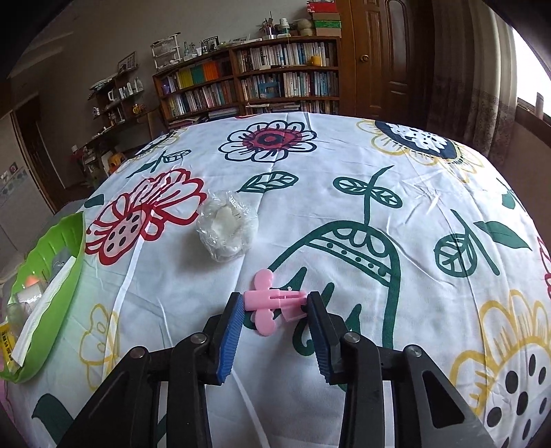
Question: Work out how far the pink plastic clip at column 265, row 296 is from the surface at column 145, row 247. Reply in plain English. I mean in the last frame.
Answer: Straight-line distance, the pink plastic clip at column 265, row 296 to the surface at column 145, row 247: 12.9 cm.

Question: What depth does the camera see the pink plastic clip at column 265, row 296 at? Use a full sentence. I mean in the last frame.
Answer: The depth of the pink plastic clip at column 265, row 296 is 12.7 cm.

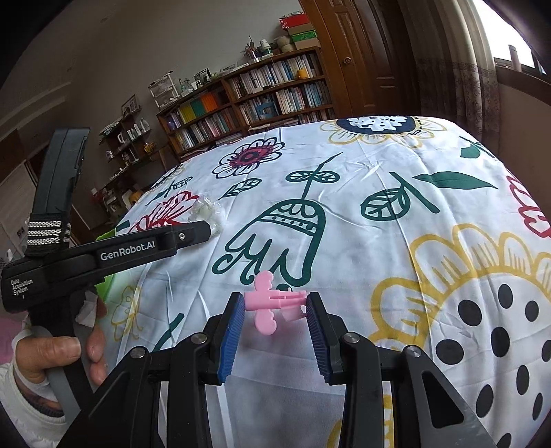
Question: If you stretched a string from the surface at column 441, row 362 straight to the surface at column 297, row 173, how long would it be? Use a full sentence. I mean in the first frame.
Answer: Measured point to point, the surface at column 441, row 362 and the surface at column 297, row 173 are 21.2 cm apart.

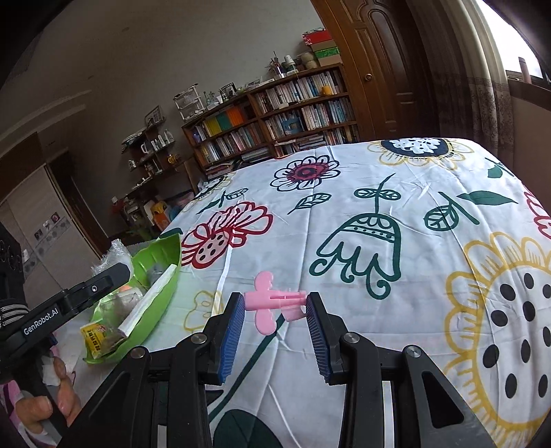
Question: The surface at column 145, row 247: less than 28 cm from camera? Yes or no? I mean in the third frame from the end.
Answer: Yes.

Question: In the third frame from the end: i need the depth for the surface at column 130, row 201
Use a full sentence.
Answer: The camera is separated from the surface at column 130, row 201 by 23.3 cm.

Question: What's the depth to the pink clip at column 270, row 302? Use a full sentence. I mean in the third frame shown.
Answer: The pink clip at column 270, row 302 is at a depth of 12.6 cm.

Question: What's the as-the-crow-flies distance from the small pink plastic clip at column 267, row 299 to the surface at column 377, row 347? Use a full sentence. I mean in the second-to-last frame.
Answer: The segment joining the small pink plastic clip at column 267, row 299 and the surface at column 377, row 347 has a length of 7.2 cm.

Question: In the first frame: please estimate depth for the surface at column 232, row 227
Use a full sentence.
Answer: The surface at column 232, row 227 is at a depth of 14.1 cm.

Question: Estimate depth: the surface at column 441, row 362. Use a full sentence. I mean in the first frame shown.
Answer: The camera sees the surface at column 441, row 362 at a depth of 8.4 cm.

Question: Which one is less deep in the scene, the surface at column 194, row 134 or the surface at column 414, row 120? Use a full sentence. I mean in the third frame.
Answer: Of the two, the surface at column 194, row 134 and the surface at column 414, row 120, the one nearest the camera is the surface at column 414, row 120.

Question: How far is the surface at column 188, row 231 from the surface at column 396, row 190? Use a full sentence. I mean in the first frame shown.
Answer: The surface at column 396, row 190 lies at a distance from the surface at column 188, row 231 of about 20.3 cm.

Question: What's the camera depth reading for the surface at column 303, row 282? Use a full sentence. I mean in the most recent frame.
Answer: Looking through the camera, the surface at column 303, row 282 is about 21.1 cm away.

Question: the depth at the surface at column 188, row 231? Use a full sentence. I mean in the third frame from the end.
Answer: Looking through the camera, the surface at column 188, row 231 is about 17.8 cm away.

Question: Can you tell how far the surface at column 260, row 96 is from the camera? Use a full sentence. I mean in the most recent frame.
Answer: Measured from the camera, the surface at column 260, row 96 is 152.1 cm away.

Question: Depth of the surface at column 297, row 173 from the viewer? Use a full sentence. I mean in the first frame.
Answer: The camera is separated from the surface at column 297, row 173 by 21.6 cm.

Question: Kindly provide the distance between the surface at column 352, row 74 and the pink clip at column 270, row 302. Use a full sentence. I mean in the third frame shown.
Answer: The Euclidean distance from the surface at column 352, row 74 to the pink clip at column 270, row 302 measures 191.4 cm.

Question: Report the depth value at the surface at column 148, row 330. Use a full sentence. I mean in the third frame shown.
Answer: The z-distance from the camera to the surface at column 148, row 330 is 20.7 cm.

